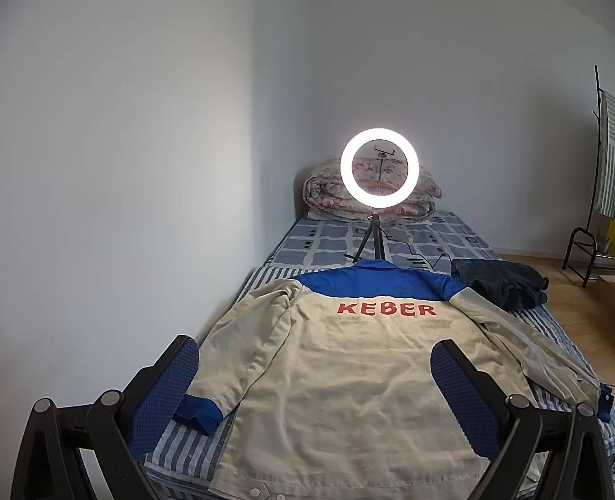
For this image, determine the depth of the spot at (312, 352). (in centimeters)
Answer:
49.3 cm.
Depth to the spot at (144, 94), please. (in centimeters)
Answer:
31.3 cm.
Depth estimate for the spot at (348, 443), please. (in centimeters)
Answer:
31.2 cm.
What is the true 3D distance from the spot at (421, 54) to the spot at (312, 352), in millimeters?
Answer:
1816 mm.
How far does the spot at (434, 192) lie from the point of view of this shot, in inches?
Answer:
48.6 in.
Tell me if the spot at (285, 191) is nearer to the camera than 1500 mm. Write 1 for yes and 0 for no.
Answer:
1
